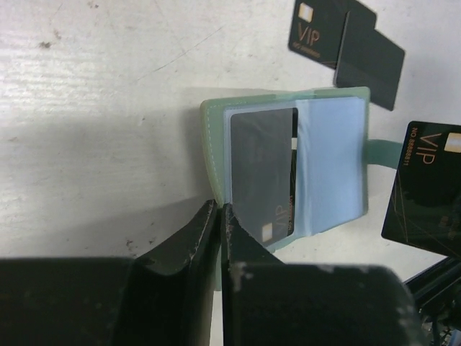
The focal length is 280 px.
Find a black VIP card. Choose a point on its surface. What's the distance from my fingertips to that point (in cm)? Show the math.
Where the fingertips would meet: at (219, 208), depth: about 14.9 cm
Black VIP card: at (423, 216), depth: about 18.2 cm
Forward = object depth - fingertip depth = 18.2 - 14.9 = 3.3 cm
Right of the fingertips: about 13.1 cm
Down from the fingertips: about 0.9 cm
Distance = sqrt(forward^2 + right^2 + down^2) = sqrt(3.3^2 + 13.1^2 + 0.9^2) = 13.5 cm
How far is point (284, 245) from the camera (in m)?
0.187
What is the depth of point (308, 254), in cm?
22.1
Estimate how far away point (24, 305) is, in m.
0.031
